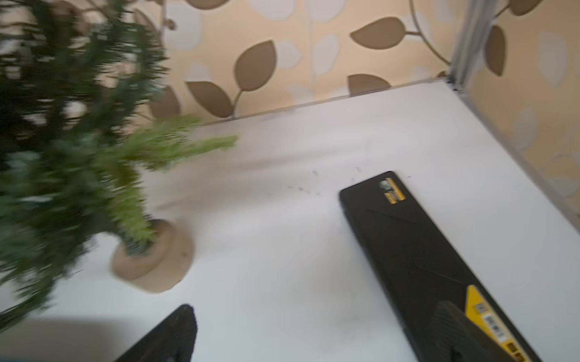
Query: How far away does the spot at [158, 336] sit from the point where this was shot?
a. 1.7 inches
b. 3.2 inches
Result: b
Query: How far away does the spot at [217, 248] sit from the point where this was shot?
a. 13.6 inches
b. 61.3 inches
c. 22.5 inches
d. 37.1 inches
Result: a
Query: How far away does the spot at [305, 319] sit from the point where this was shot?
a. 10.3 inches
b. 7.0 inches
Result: a
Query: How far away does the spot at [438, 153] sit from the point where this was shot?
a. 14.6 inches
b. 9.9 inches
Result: a
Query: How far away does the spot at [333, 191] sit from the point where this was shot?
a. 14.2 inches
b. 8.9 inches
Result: a
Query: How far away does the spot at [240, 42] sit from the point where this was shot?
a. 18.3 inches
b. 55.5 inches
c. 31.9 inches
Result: a
